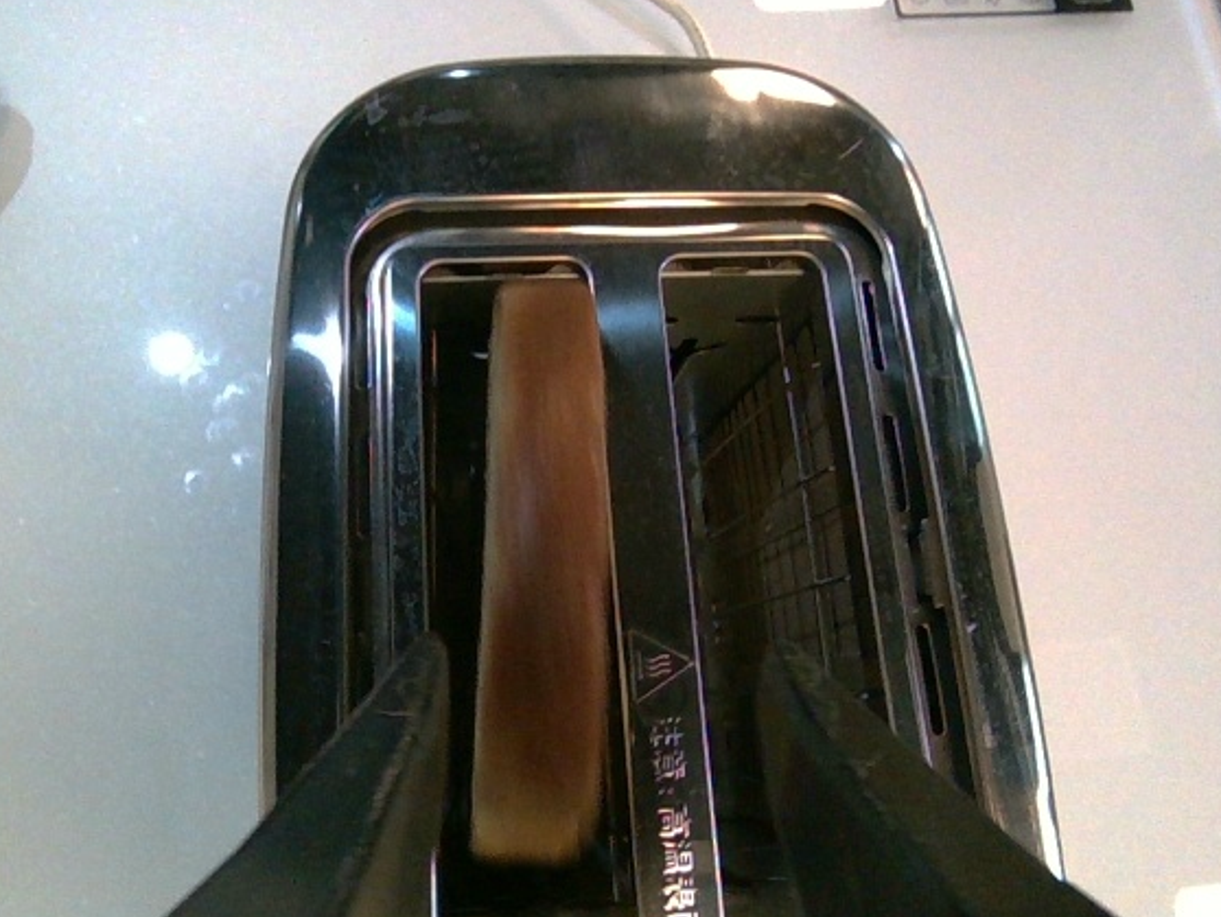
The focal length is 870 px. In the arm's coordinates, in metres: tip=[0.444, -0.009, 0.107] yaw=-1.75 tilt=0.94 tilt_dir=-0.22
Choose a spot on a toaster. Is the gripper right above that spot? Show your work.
Toaster: at (335, 244)
Spot straight below the gripper: (559, 727)
Offset right in the picture ≈ -0.049 m
Offset up in the picture ≈ 0.101 m
Picture right, in the arm's axes = (cos(yaw), sin(yaw)) = (cos(-1.75), sin(-1.75)) = (-0.178, -0.984)
Picture up, in the arm's axes = (-sin(yaw), cos(yaw)) = (0.984, -0.178)
Move = offset right * picture right + offset up * picture up = -0.049 * (-0.178, -0.984) + 0.101 * (0.984, -0.178) = (0.108, 0.030) m
Target = tip + move = (0.444, -0.009) + (0.108, 0.030) = (0.552, 0.021) m
Distance to move = sqrt(0.108^2 + 0.030^2) = 0.112 m
Lined up (within 0.02 m)? 0.112 >= 0.02, so no
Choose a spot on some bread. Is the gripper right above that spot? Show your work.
Bread: at (541, 572)
Spot straight below the gripper: (559, 727)
Offset right in the picture ≈ -0.004 m
Offset up in the picture ≈ 0.027 m
Picture right, in the arm's axes = (cos(yaw), sin(yaw)) = (cos(-1.75), sin(-1.75)) = (-0.178, -0.984)
Picture up, in the arm's axes = (-sin(yaw), cos(yaw)) = (0.984, -0.178)
Move = offset right * picture right + offset up * picture up = -0.004 * (-0.178, -0.984) + 0.027 * (0.984, -0.178) = (0.027, -0.001) m
Target = tip + move = (0.444, -0.009) + (0.027, -0.001) = (0.471, -0.010) m
Distance to move = sqrt(0.027^2 + (-0.001)^2) = 0.027 m
Lined up (within 0.02 m)? 0.027 >= 0.02, so no
